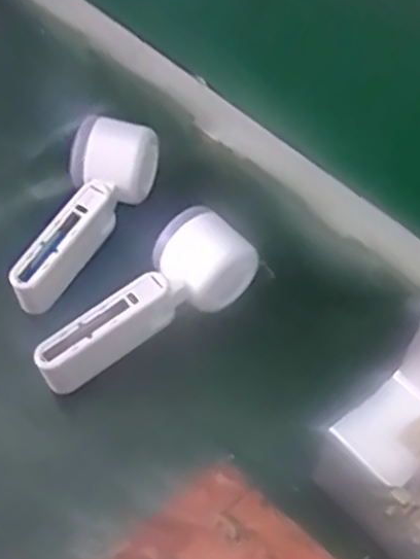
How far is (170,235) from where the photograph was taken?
1.615 feet

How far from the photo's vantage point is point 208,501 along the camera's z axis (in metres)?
0.40

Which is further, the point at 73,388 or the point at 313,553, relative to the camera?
the point at 73,388

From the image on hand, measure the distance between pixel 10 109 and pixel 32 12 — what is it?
13.8 centimetres

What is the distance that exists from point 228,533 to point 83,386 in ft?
0.50

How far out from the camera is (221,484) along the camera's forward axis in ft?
1.33

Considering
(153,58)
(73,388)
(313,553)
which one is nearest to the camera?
(313,553)

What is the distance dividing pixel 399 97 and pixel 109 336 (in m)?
1.69

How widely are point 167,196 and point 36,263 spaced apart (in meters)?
0.16

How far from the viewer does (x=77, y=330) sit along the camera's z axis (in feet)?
1.51

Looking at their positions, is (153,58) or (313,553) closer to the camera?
(313,553)

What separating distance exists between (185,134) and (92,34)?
0.517 ft

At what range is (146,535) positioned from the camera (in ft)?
1.28

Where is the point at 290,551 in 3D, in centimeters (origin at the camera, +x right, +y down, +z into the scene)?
(4.5, 14.9, 38.1)

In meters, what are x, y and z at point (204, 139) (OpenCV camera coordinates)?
(-0.005, -0.111, 0.605)

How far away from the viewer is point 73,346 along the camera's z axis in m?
0.46

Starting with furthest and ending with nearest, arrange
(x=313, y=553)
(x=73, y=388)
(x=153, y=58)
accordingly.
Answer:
(x=153, y=58)
(x=73, y=388)
(x=313, y=553)

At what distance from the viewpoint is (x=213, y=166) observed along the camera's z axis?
2.003 ft

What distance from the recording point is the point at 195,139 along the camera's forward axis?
1.989 feet

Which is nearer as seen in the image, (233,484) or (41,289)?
(233,484)

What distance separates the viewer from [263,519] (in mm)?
392

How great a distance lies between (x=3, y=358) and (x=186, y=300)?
18.1cm

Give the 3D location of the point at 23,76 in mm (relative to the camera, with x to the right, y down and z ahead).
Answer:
(-224, -239, 904)
